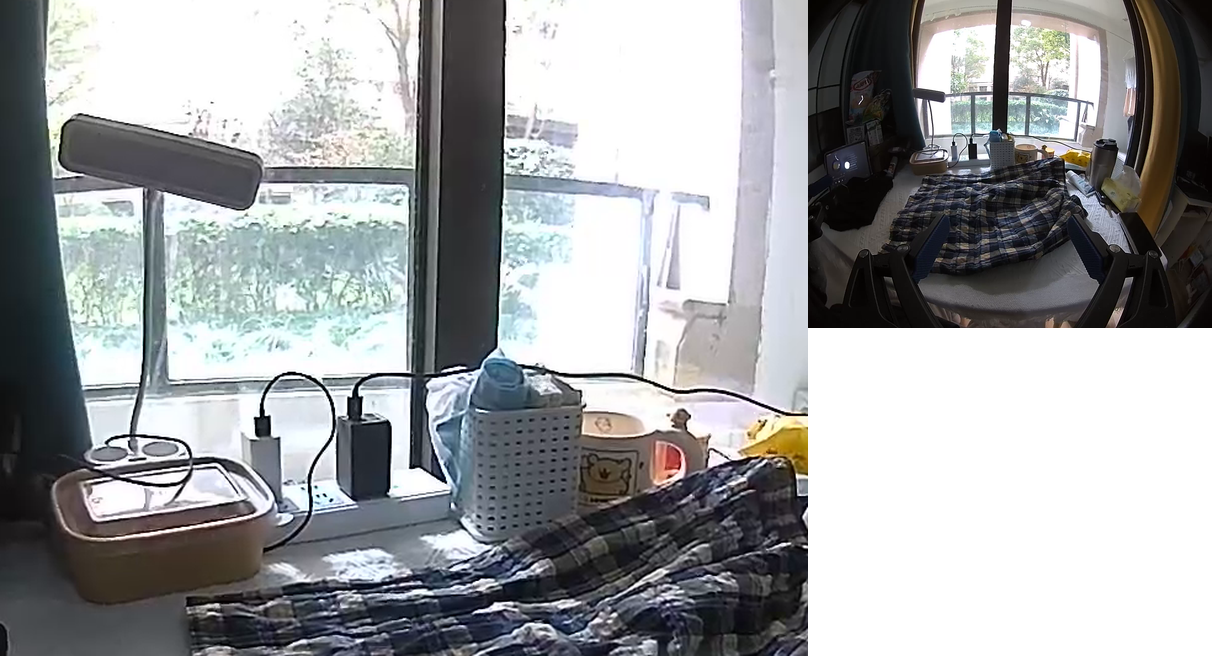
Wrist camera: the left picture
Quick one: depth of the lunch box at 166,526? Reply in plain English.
The depth is 0.50 meters.
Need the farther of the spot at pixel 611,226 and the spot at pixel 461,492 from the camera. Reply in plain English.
The farther one is the spot at pixel 611,226.
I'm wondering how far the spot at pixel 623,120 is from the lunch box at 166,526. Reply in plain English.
About 2.15 meters.
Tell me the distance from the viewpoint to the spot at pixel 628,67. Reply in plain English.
Estimated at 2.26 meters.
